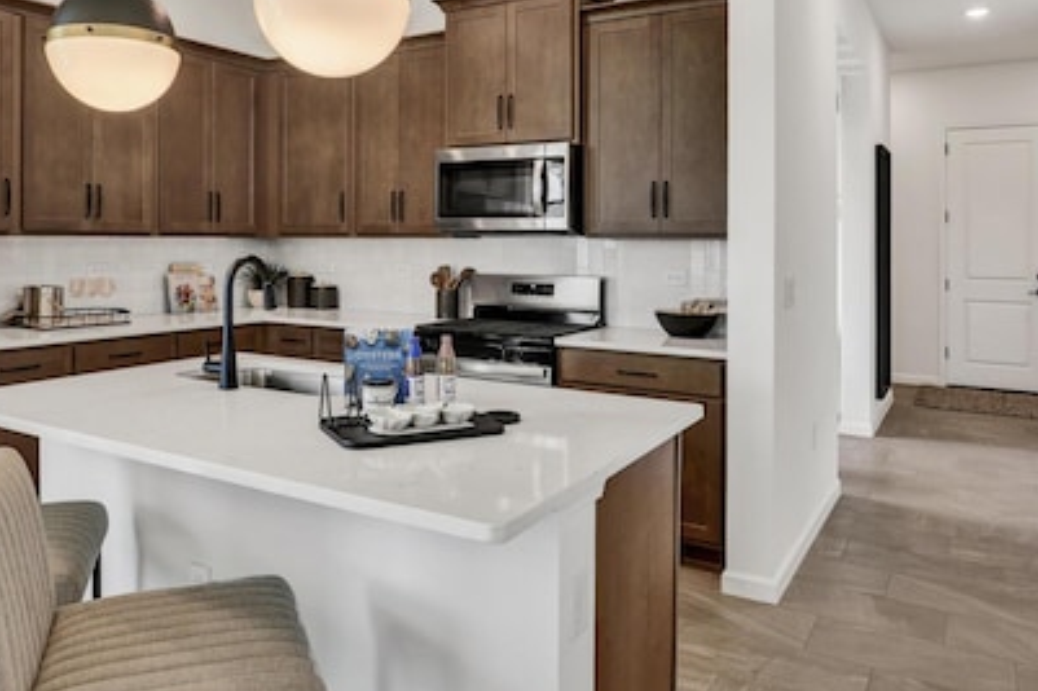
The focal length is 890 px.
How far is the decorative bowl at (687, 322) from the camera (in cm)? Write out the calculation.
Endpoints: (655, 317), (718, 320)
Actual size ≈ 27.2 cm
Apparent size = √((718 - 655)² + (320 - 317)²) = 63 px
Depth = focal length × actual size / apparent size = 890 × 27.2 / 63 = 384.3 cm
